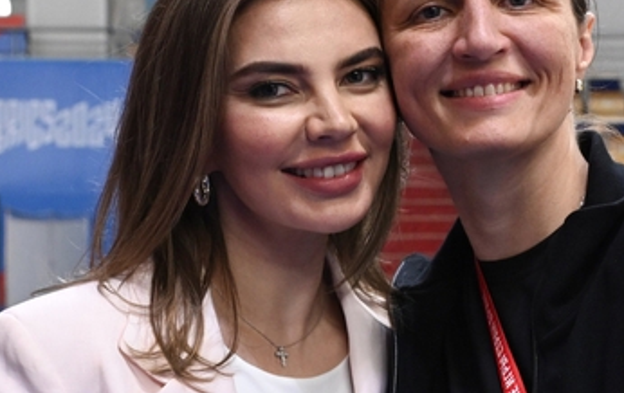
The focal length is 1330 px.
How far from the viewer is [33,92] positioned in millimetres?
10943

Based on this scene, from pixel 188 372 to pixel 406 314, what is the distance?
0.39 metres

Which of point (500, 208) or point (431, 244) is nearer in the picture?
point (500, 208)

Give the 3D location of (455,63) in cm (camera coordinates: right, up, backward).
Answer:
(19, 17, -174)

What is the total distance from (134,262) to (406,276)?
21.3 inches

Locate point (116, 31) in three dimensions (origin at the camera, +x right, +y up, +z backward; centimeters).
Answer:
(-182, 153, -1266)

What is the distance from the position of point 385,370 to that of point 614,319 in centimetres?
43

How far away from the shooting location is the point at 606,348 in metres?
1.56

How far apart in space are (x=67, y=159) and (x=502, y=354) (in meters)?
9.43

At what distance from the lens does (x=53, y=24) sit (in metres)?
13.1

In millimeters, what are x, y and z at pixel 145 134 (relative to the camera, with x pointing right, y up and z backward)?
(-216, 80, -1755)

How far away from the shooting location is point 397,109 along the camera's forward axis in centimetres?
183

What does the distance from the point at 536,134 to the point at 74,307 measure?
0.63 meters

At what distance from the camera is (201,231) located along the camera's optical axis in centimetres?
183

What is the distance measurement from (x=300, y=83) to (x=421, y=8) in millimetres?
199

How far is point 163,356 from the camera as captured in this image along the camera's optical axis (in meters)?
1.67

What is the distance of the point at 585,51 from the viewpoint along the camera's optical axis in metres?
1.91

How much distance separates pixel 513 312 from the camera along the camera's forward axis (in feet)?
5.65

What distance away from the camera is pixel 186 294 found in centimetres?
176

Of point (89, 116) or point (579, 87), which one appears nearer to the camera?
point (579, 87)

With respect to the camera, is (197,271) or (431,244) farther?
(431,244)
